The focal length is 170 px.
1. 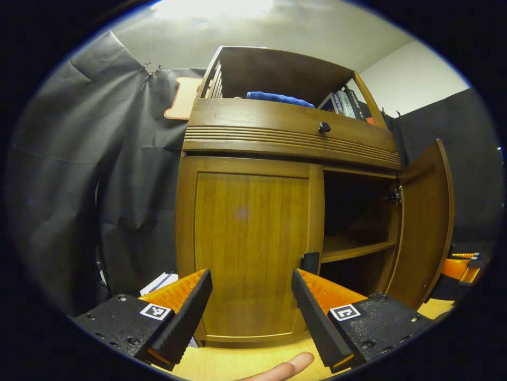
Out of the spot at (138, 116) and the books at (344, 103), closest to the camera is the books at (344, 103).
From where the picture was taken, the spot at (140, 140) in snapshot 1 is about 0.577 m away.
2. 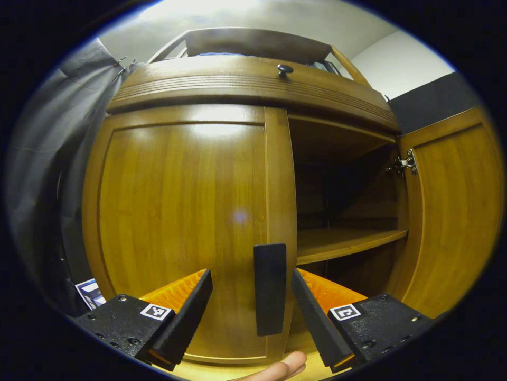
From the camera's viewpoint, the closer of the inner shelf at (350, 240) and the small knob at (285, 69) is the small knob.
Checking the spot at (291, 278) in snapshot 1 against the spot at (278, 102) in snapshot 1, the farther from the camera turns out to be the spot at (278, 102) in snapshot 1.
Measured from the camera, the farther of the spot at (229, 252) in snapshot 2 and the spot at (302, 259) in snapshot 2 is the spot at (302, 259) in snapshot 2.
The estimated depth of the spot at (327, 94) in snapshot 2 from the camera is 0.209 m.
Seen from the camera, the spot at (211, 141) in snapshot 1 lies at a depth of 0.280 m.
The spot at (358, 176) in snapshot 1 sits 0.358 m from the camera.
